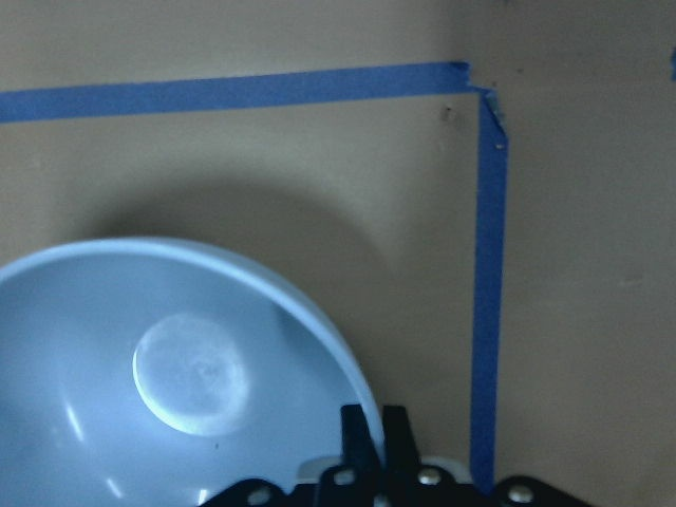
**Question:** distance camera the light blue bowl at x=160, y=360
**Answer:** ~177 millimeters

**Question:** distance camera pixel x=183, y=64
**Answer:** ~158 millimeters

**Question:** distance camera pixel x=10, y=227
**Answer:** ~175 millimeters

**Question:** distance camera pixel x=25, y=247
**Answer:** ~178 millimeters

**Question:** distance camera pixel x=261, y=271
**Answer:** ~164 millimeters

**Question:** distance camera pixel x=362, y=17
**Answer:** ~152 millimeters

